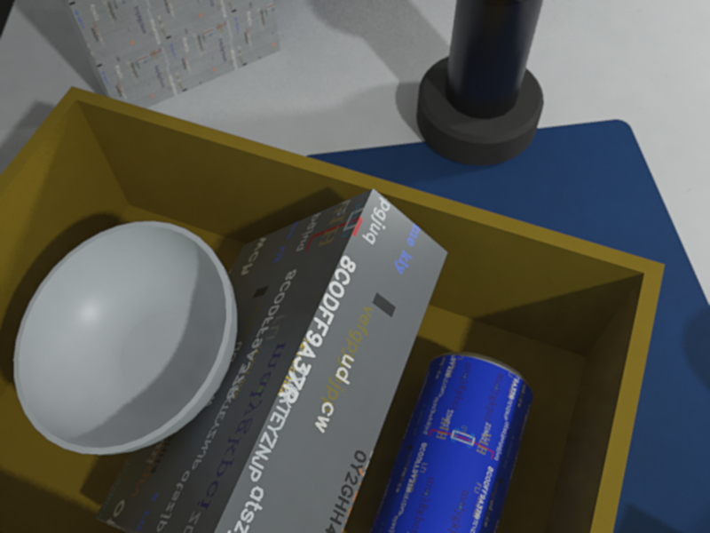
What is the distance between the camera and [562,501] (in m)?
0.401

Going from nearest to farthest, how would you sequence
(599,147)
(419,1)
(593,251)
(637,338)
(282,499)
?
(282,499) < (637,338) < (593,251) < (599,147) < (419,1)

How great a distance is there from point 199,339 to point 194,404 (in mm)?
66

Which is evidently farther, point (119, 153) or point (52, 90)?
point (52, 90)

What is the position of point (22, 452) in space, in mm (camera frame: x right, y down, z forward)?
(-215, 120, 454)

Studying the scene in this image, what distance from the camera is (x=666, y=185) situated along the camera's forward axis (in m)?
0.559

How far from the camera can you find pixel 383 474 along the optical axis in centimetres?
44.4

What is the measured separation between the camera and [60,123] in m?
0.444

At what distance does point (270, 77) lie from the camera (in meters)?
0.624

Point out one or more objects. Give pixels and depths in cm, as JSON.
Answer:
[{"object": "bowl", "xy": [125, 339], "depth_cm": 41.4}]

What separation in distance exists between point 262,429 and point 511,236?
0.596ft

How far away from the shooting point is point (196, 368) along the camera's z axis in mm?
394

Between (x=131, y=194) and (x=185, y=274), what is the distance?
15.6 centimetres

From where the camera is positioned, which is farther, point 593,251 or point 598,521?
point 593,251

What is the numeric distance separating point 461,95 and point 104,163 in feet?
0.886

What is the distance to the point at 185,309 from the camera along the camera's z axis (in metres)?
0.411

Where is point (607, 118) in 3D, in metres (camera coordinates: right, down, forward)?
(0.214, -0.125, 0.595)

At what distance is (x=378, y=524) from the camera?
38.3cm
